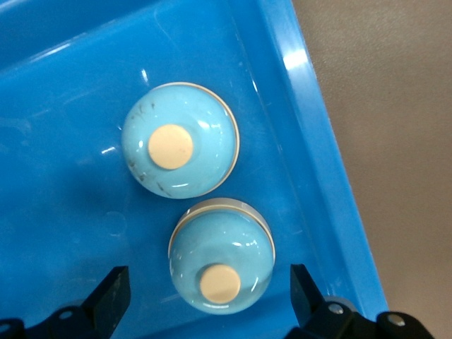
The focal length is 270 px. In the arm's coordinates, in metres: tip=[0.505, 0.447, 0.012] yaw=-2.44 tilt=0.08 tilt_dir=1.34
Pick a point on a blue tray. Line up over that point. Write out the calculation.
Blue tray: pixel (80, 59)
Going straight down, the gripper lands at: (209, 270)
Gap right in the image ≈ -0.073 m
Gap up in the image ≈ 0.124 m
Image right, in the arm's axes = (cos(yaw), sin(yaw)) = (cos(-2.44), sin(-2.44)) = (-0.764, -0.645)
Image up, in the arm's axes = (-sin(yaw), cos(yaw)) = (0.645, -0.764)
Move = gap right · image right + gap up · image up = -0.073 · (-0.764, -0.645) + 0.124 · (0.645, -0.764) = (0.136, -0.048) m
Goal = tip + move = (0.505, 0.447) + (0.136, -0.048) = (0.641, 0.399) m
Length of the move = √(0.136² + (-0.048)²) = 0.144 m
Lined up already (within 0.02 m)? 0.144 ≥ 0.02, so no
